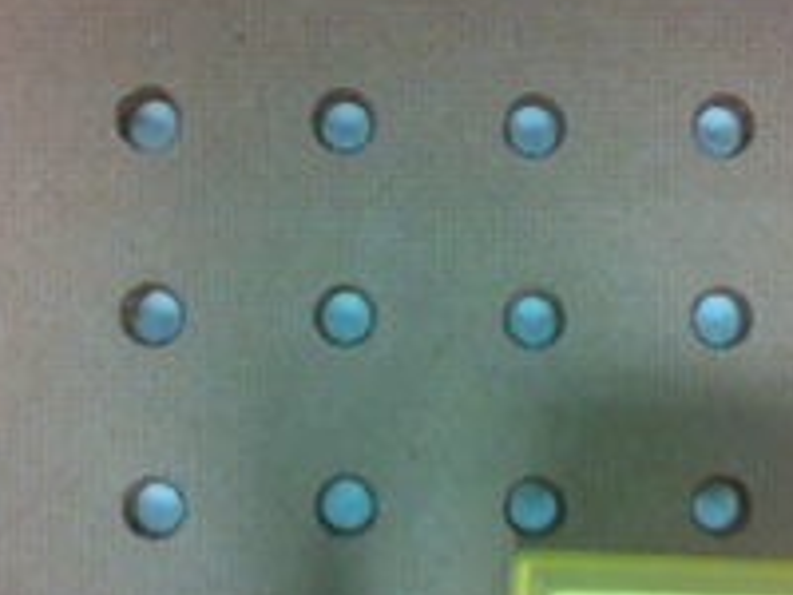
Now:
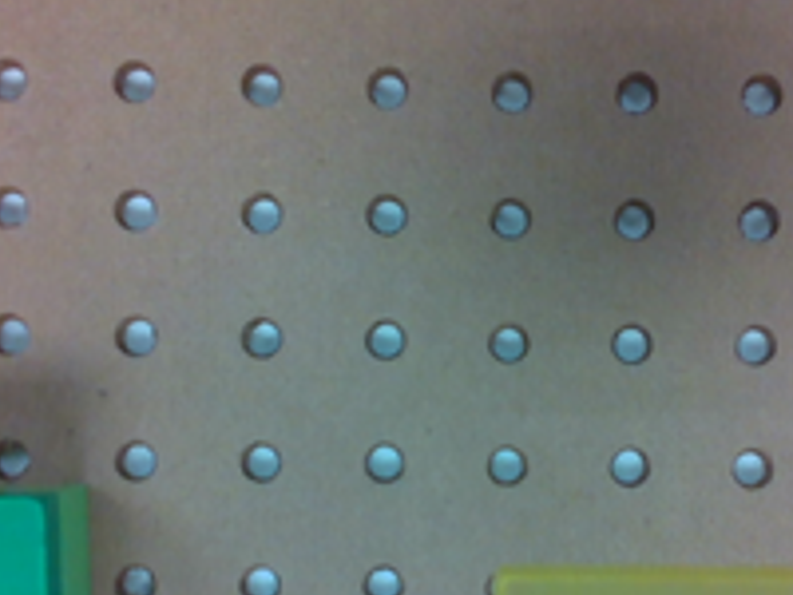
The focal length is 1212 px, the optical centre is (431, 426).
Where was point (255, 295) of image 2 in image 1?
[141, 247]
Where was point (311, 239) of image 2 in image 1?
[227, 160]
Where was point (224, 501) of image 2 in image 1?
[96, 570]
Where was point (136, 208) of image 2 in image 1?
out of view
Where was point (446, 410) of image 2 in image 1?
[440, 422]
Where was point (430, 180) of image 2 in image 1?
[410, 67]
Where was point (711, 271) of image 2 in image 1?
out of view
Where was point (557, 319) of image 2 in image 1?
[608, 279]
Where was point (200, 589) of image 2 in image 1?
out of view
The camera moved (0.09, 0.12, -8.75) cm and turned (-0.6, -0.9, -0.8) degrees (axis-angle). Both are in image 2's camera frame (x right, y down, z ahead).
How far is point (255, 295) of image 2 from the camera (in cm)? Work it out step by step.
In image 1: (141, 247)
Lens distortion: small
With the camera's turn undone = (141, 247) rotated by (0.6, 0.9, 0.8) degrees = (163, 231)
Shift in x = 163 − 255 = -92 px
Pixels from centre = 163 − 431 = -268 px
Depth = (focal length × move right − pixels from centre × move ahead) / shift = (1212 × 0.09 − (-268) × (-8.75)) / (-92) = (109.08 − 2345) / (-92) = -2235.92 / (-92) = 24.3 cm
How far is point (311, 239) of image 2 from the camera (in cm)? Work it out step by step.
In image 1: (227, 160)
Lens distortion: small
With the camera's turn undone = (227, 160) rotated by (0.6, 0.9, 0.8) degrees = (250, 145)
Shift in y = 145 − 239 = -94 px
Pixels from centre = 145 − 426 = -281 px
Depth = (focal length × move down − pixels from centre × move ahead) / shift = (1212 × 0.12 − (-281) × (-8.75)) / (-94) = (145.44 − 2458.75) / (-94) = -2313.31 / (-94) = 24.6 cm
